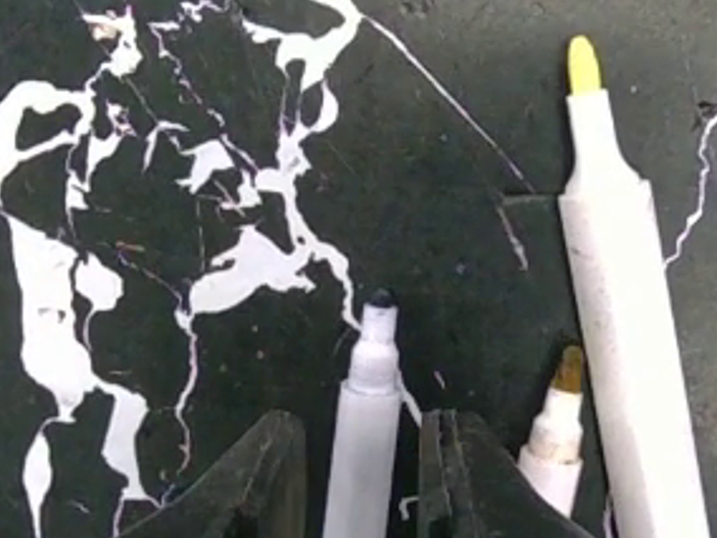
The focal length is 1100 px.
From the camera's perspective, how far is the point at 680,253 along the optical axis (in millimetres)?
154

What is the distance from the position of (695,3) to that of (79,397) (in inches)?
4.26

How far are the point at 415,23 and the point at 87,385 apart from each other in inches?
2.93

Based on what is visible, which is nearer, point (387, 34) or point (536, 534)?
point (536, 534)

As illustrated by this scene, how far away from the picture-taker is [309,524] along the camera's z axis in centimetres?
17.0

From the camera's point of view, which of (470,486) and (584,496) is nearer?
(470,486)

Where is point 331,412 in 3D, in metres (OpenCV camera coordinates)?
(-0.004, 0.022, 0.166)

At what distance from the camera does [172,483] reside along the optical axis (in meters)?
0.173

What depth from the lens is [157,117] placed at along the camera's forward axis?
162 mm

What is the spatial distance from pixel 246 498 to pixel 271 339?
50mm

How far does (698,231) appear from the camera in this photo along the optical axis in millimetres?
153

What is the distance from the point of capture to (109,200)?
166 millimetres

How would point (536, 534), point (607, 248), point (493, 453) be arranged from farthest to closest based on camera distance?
1. point (607, 248)
2. point (493, 453)
3. point (536, 534)

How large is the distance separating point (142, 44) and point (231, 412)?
56 millimetres

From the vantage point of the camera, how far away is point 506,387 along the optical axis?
0.161m

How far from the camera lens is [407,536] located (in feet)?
0.549

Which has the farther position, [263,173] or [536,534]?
[263,173]

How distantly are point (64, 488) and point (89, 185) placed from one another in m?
0.049

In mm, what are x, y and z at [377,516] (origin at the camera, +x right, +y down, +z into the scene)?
(3, 37, 163)

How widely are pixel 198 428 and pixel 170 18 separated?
0.061 metres

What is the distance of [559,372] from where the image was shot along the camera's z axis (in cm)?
15.7

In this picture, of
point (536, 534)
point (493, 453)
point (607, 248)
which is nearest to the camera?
point (536, 534)

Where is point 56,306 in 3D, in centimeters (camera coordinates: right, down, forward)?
(-4.6, 0.6, 17.0)
